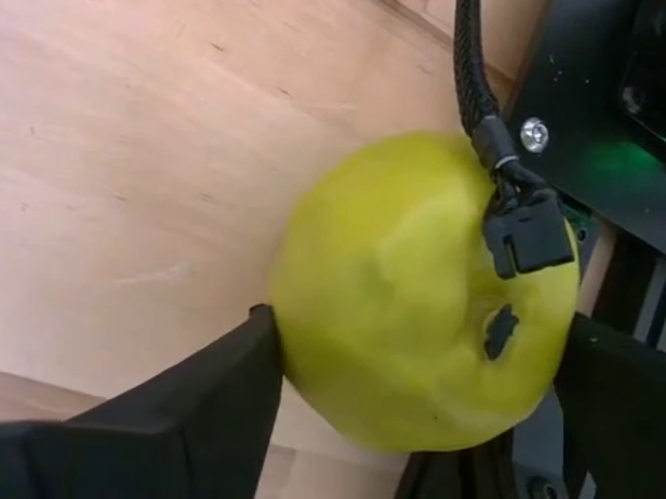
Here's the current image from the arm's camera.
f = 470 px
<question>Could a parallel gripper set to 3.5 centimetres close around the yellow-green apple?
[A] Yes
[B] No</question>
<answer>[B]</answer>
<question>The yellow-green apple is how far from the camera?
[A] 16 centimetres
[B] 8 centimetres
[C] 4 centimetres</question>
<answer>[B]</answer>
